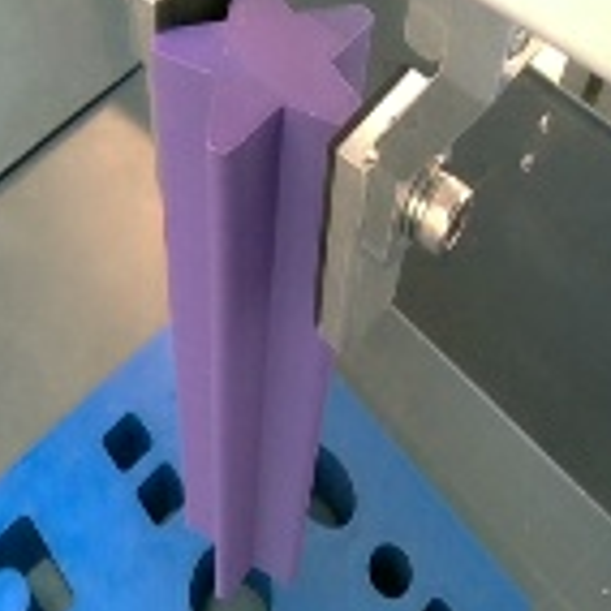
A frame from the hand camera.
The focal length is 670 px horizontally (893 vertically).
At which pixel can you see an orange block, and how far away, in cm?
I can't find the orange block in this picture.

Could you work out the distance between the point at column 178, row 118 and the point at column 428, row 393? (in cm) No need to be exact.
35 cm

Find the prism. Give the pixel, then the depth in cm.
column 256, row 294, 14 cm

